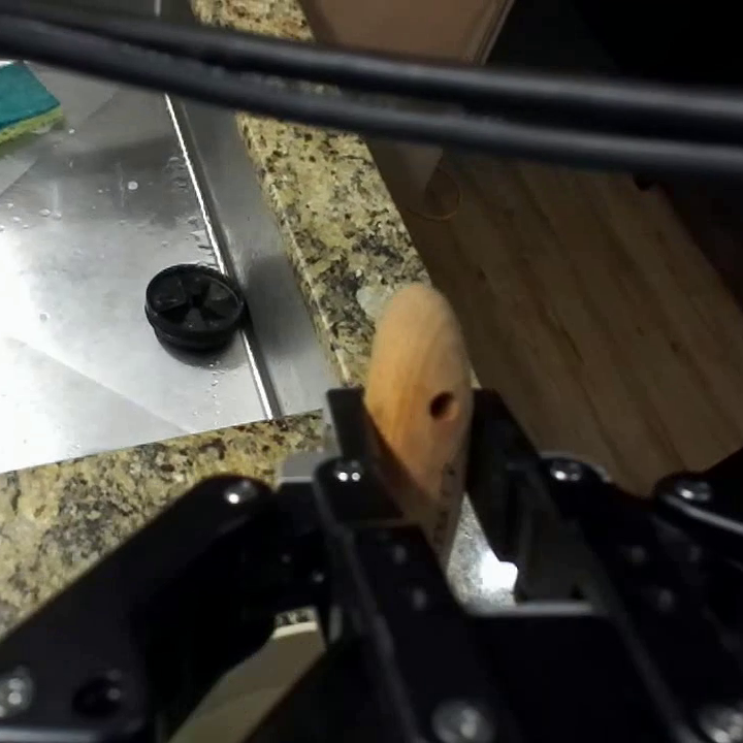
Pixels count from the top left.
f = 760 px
(1) If you packed items into a bag while scanning the picture left to right, would the black drain stopper go in after the green sponge?
Solution: yes
(2) Would rotating the camera to the right push the black drain stopper further from the centre of view?
Solution: yes
(3) Suppose the robot wants the green sponge dead centre in its view. Should it rotate the camera left or right?
Solution: left
(4) Sorting the black drain stopper and the green sponge by pixel row counted from the top, largest first, which ends up first in the list: the green sponge or the black drain stopper?
Solution: the black drain stopper
